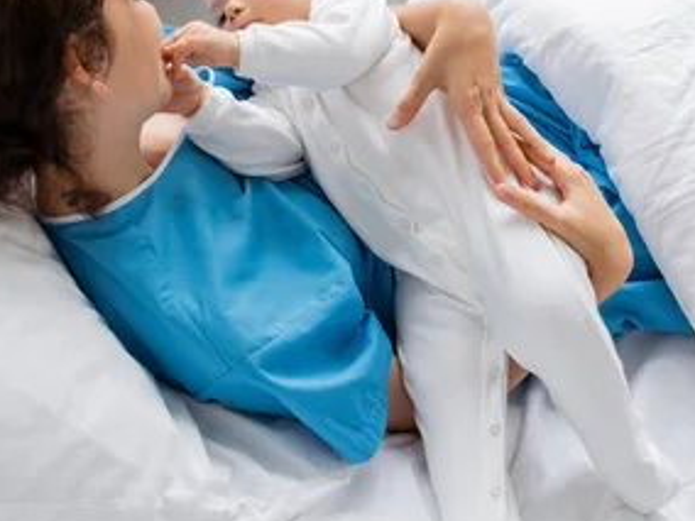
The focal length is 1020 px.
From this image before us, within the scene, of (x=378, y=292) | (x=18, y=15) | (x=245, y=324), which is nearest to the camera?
(x=18, y=15)

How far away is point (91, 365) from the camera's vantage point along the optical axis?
85 centimetres

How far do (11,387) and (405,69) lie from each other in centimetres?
50

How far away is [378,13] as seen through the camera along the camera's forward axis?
3.35 feet

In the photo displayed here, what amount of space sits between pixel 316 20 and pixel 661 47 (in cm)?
35

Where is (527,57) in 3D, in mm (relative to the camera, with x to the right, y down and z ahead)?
(197, -227, 1159)

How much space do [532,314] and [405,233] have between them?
0.17 m

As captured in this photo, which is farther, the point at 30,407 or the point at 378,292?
the point at 378,292

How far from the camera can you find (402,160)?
3.30ft

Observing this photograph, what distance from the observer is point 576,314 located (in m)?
0.91

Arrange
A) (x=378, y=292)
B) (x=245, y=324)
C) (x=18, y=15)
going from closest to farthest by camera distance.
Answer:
(x=18, y=15), (x=245, y=324), (x=378, y=292)

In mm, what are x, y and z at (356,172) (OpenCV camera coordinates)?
(8, -90, 1047)

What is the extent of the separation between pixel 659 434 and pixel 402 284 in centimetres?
28

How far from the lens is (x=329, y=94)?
106 cm

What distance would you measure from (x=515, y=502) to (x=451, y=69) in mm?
403

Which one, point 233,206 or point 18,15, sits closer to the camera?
point 18,15

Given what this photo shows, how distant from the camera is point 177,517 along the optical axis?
0.85 m

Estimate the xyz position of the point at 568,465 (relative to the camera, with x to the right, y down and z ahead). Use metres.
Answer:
(0.20, 0.19, 0.98)

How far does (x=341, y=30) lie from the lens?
98 cm

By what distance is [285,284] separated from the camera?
3.16 feet

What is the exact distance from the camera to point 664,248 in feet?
3.33

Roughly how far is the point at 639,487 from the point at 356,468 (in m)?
0.25

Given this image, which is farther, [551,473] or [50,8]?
[551,473]
